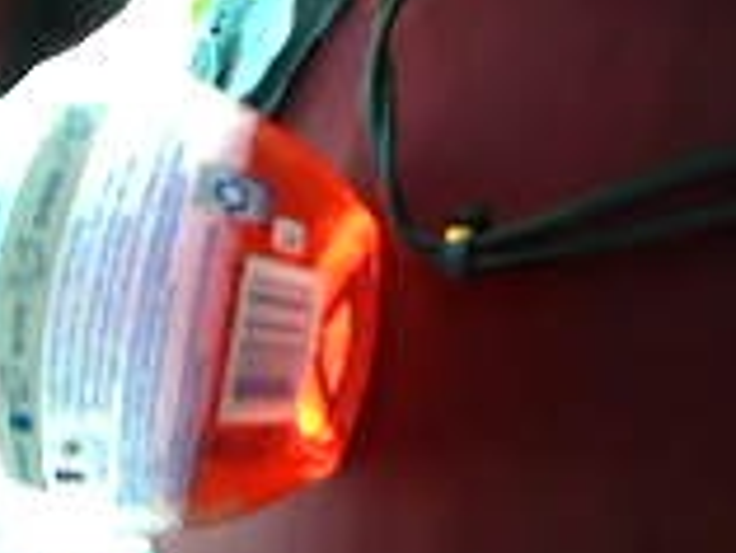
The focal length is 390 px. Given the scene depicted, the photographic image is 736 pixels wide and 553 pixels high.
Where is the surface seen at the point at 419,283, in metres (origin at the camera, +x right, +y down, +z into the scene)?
(0.014, 0.002, 0.104)

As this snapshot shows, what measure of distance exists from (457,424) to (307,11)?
8.53 inches

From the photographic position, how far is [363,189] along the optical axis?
12.9cm

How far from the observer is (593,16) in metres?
0.073

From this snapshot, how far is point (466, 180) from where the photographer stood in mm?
101

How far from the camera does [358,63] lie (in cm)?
15.0

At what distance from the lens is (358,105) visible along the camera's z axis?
0.463 ft

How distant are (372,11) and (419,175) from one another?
10.4cm

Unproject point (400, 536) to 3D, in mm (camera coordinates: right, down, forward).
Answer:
(8, 74, 93)

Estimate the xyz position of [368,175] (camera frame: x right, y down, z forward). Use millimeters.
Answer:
(0, -34, 128)

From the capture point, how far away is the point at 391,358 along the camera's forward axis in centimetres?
10.7

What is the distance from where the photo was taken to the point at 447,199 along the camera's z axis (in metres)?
0.105

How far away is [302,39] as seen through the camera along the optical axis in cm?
18.5

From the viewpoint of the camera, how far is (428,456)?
92 millimetres
